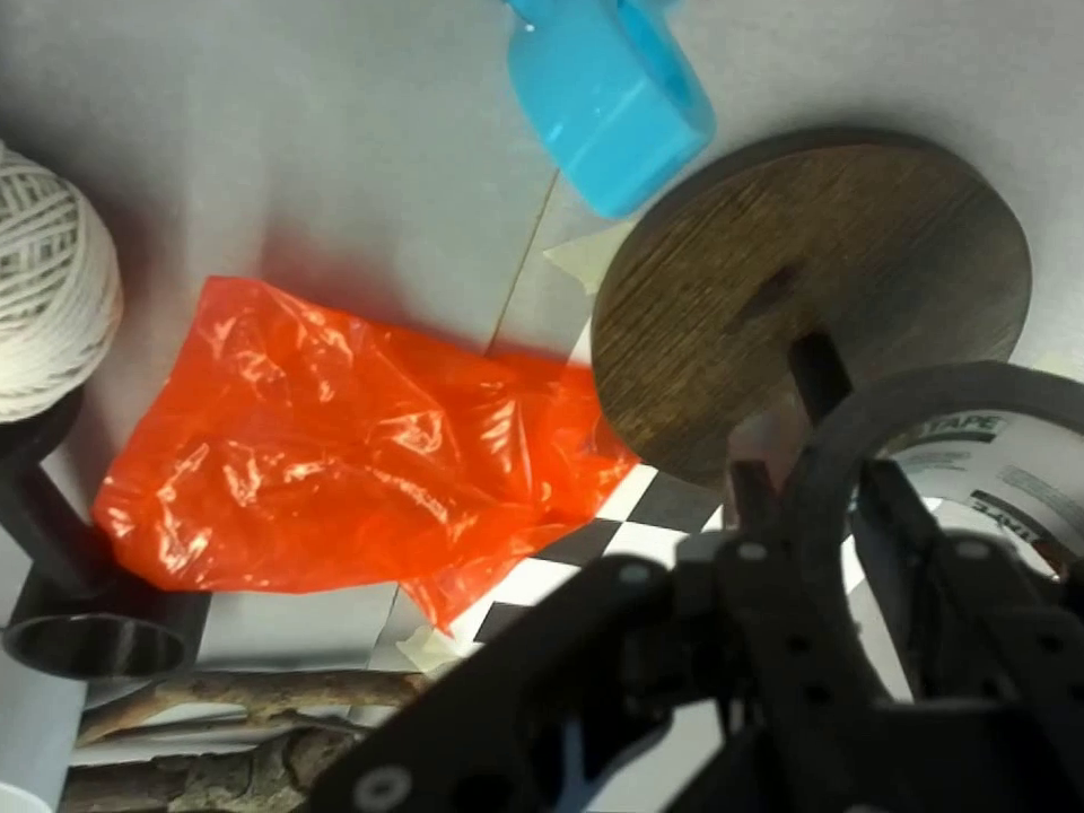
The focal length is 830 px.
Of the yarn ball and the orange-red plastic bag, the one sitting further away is the orange-red plastic bag.
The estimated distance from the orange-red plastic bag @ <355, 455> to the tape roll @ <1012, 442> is twenty-three centimetres.
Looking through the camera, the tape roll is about nineteen centimetres away.
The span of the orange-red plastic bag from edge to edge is eighteen centimetres.
